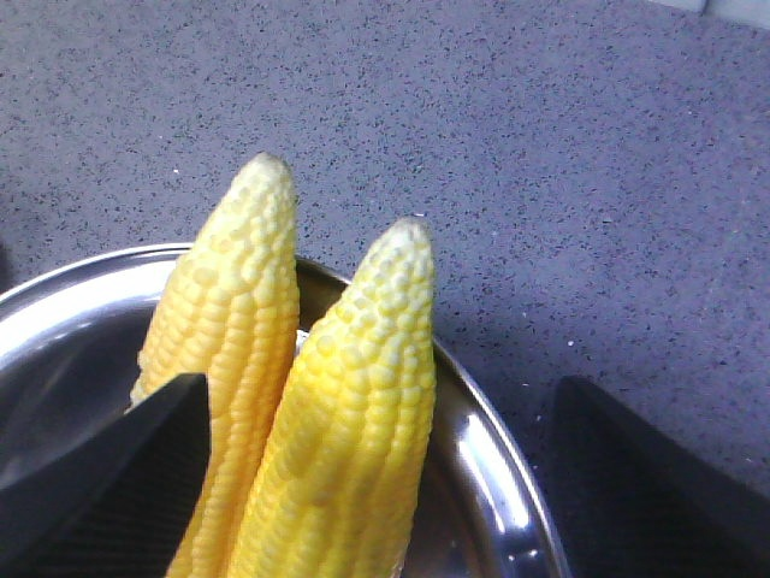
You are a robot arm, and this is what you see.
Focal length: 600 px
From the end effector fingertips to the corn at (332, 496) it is 1.6 inches.
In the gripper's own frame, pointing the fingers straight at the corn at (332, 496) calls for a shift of 0.5 inches to the left and 1.4 inches down.
